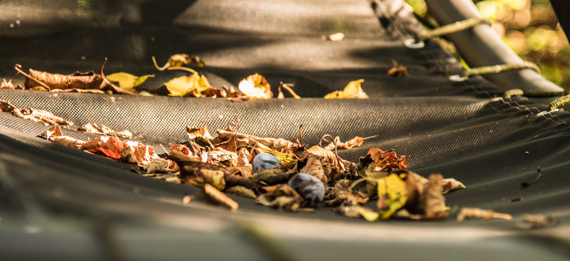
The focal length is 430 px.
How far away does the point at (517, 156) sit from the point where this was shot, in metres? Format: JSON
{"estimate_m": 0.459}

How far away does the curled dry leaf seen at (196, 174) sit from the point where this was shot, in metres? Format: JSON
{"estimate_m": 0.387}

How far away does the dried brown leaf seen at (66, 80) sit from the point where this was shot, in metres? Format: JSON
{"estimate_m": 0.597}

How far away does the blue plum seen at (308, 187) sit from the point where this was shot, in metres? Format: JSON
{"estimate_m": 0.370}

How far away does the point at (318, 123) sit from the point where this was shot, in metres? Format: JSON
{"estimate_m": 0.593}

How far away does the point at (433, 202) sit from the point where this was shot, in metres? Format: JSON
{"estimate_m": 0.324}

